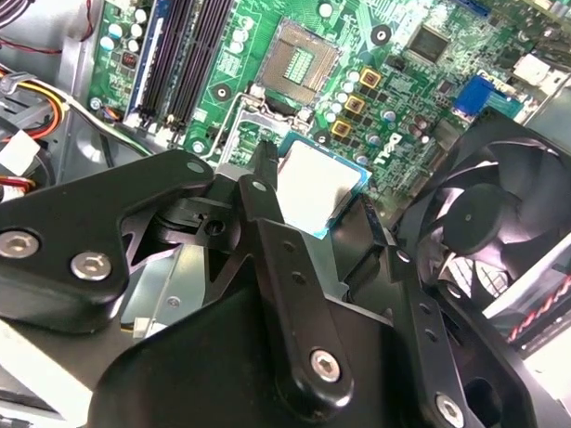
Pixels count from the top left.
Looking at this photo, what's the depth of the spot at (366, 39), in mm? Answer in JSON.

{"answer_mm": 224}

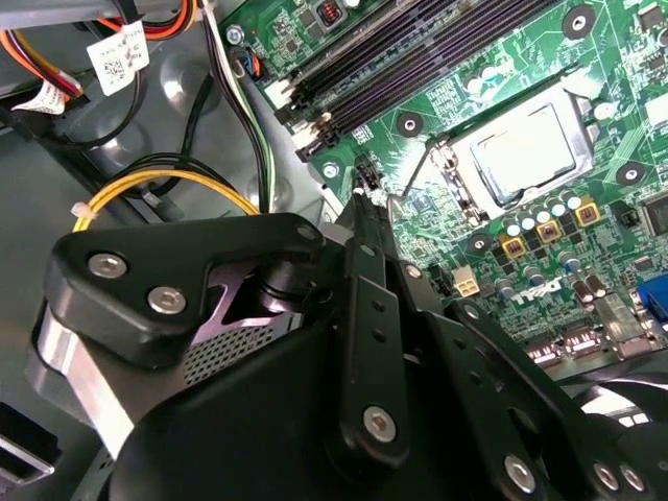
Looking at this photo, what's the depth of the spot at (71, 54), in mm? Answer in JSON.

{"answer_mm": 179}

